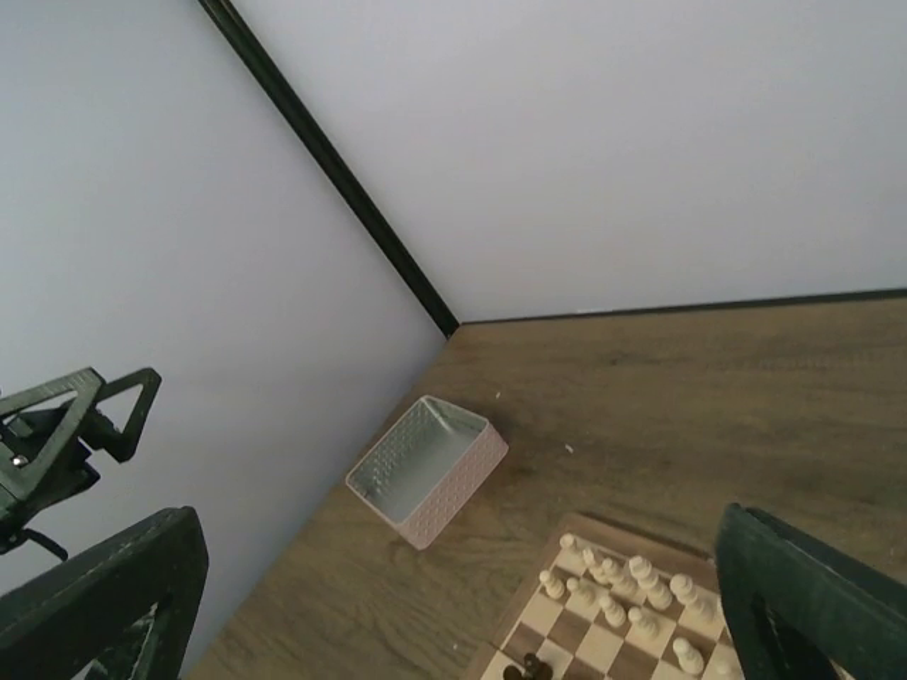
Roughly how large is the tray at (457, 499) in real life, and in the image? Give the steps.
Physical size ≈ 19.2 cm
Edge pixels: (381, 517), (475, 413)
Size in pixels = √((475 - 381)² + (517 - 413)²) = 140 px
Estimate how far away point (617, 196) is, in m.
0.699
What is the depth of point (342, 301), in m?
0.975
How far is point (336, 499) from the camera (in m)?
0.840
